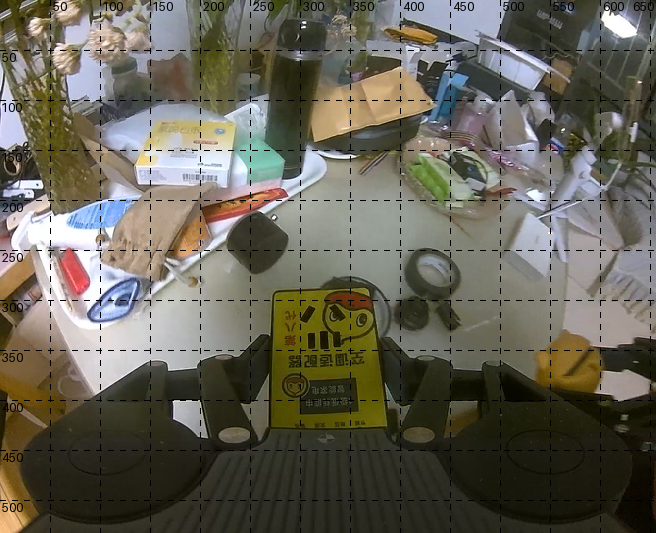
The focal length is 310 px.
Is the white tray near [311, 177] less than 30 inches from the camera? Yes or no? yes
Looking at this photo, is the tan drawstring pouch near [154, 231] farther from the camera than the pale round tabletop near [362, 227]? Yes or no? no
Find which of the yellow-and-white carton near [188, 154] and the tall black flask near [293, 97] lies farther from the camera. the tall black flask
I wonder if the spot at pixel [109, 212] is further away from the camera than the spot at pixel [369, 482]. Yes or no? yes
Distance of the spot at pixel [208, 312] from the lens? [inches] 12.2 inches
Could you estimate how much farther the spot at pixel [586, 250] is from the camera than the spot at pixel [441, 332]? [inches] 26.4 inches
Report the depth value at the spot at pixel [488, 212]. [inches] 19.6 inches
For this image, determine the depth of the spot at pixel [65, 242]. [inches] 11.2 inches
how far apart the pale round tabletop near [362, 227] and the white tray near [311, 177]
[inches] 4.4 inches
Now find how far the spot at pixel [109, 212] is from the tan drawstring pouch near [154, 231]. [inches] 4.1 inches
